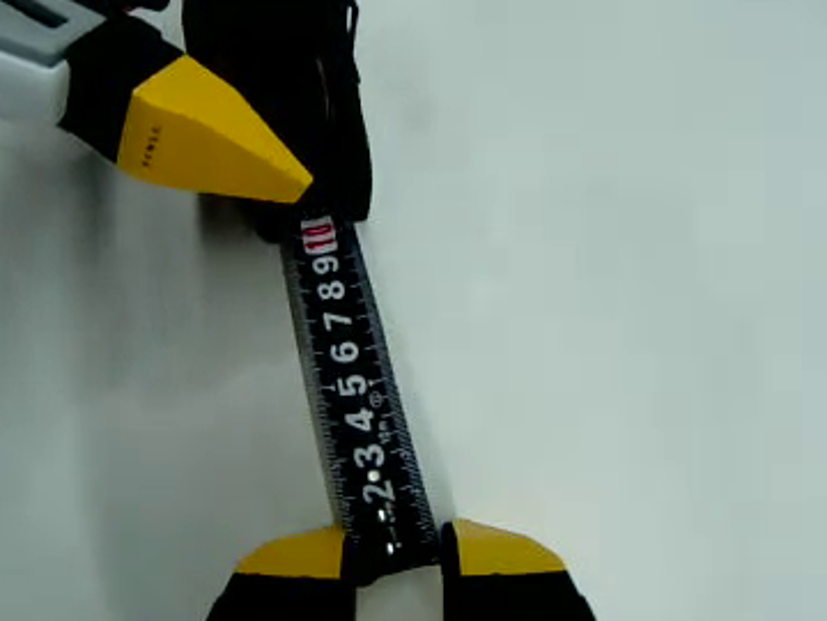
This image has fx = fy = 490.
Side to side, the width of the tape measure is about 0.9 in.
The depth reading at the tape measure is 4.5 in.
